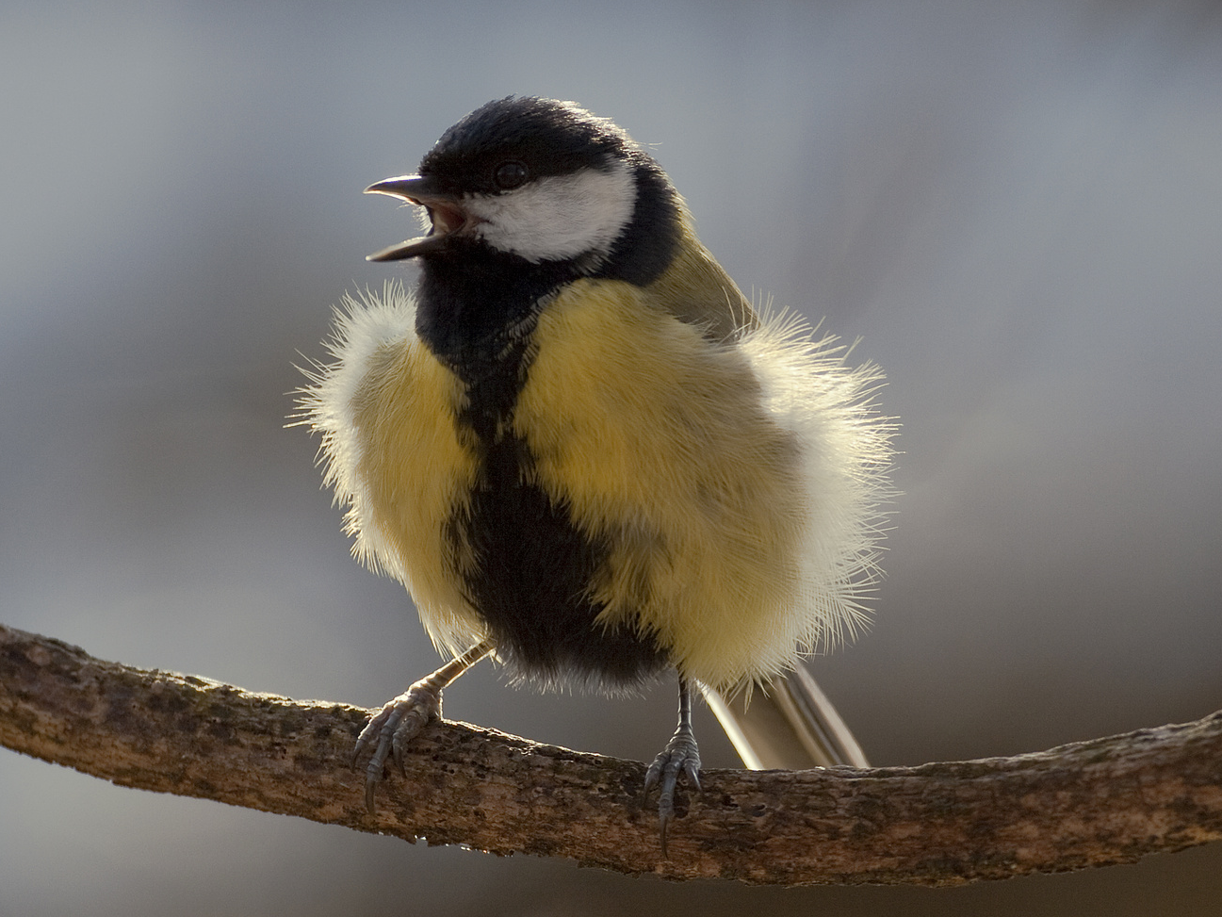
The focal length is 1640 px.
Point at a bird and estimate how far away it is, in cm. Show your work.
Pixel: (602, 447)
Endpoints: (424, 157), (799, 766)
Apparent span = √((799 - 424)² + (766 - 157)²) = 715 px
Real span ≈ 8.1 cm
Depth = focal length · real span / apparent span = 1640 · 8.1 / 715 = 18.6 cm
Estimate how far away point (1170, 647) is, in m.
0.262
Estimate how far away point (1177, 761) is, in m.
0.150
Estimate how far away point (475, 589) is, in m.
0.189
